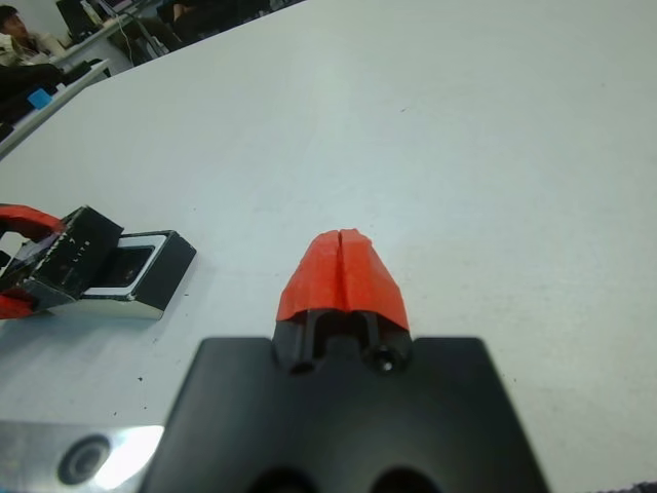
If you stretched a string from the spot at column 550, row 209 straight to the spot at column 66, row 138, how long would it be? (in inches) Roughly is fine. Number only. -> 28
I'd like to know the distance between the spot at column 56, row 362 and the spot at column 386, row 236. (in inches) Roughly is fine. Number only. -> 8
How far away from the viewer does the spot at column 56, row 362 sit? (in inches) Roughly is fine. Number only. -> 7
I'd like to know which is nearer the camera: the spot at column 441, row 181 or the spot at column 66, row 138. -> spot at column 441, row 181
